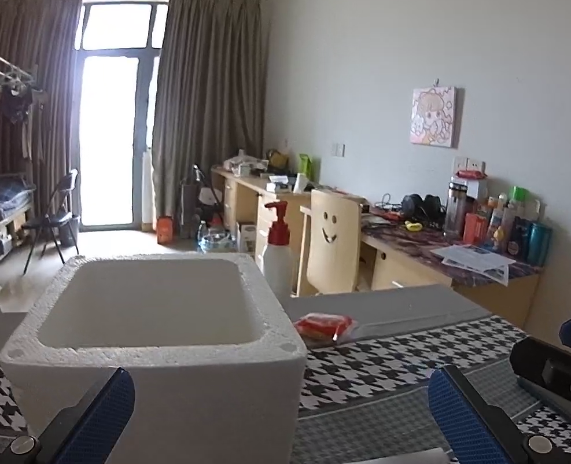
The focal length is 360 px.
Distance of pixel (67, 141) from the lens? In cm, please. Approximately 312.2 cm.
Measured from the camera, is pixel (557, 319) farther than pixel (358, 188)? No
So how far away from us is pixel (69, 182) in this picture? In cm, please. I'd estimate 250.9 cm.
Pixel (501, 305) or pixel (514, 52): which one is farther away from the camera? Pixel (514, 52) is farther.
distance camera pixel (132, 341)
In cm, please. Roughly 30.2 cm from the viewpoint.
